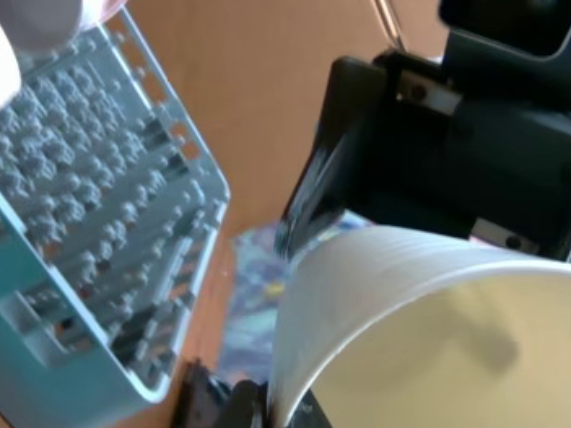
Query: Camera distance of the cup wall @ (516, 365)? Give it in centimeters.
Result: 11.5 centimeters
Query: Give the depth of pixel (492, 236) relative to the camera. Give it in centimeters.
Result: 20.8 centimeters
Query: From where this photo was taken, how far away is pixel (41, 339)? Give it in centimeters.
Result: 36.1 centimeters
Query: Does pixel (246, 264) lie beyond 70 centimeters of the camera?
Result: yes
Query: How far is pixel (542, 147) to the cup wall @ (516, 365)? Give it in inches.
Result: 3.8 inches
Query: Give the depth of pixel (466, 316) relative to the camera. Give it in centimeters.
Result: 11.9 centimeters
